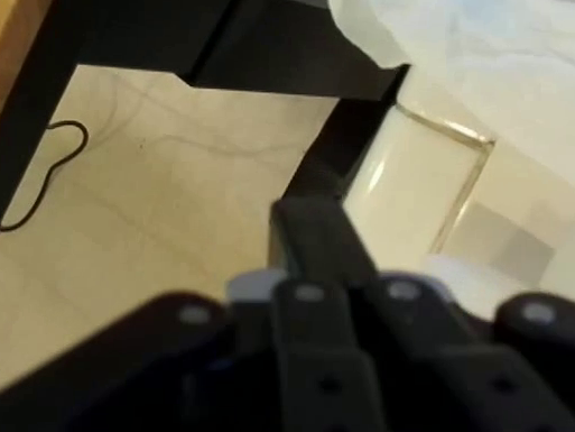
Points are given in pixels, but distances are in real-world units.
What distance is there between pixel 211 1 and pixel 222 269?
32.98 inches

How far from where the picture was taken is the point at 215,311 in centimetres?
12.2

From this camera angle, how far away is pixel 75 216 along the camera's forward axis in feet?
5.20

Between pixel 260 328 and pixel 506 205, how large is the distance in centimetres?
19.5

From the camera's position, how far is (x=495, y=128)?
0.29 meters

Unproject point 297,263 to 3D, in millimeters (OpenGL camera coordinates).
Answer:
(1, -8, -144)

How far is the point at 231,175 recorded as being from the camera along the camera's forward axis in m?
1.43

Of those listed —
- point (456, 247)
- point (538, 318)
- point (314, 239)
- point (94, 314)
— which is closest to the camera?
point (538, 318)

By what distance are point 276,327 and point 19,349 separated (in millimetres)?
1683

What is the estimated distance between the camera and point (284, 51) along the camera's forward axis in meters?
0.81

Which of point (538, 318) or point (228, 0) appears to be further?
point (228, 0)

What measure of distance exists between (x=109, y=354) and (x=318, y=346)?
0.03m

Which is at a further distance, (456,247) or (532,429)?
(456,247)

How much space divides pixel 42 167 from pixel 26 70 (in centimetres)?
115.1

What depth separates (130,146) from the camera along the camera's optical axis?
1512 millimetres

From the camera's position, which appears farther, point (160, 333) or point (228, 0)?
point (228, 0)

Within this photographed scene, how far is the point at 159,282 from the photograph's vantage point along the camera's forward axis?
1.51 m

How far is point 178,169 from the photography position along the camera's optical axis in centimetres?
147.0

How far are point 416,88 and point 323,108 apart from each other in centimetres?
103.2

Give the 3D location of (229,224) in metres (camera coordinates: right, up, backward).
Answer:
(-0.103, -0.015, -1.435)

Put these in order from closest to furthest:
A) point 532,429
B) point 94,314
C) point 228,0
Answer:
point 532,429 < point 228,0 < point 94,314

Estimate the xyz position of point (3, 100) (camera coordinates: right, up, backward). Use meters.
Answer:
(-0.180, 0.073, -0.501)

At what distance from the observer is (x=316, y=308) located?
0.13 metres
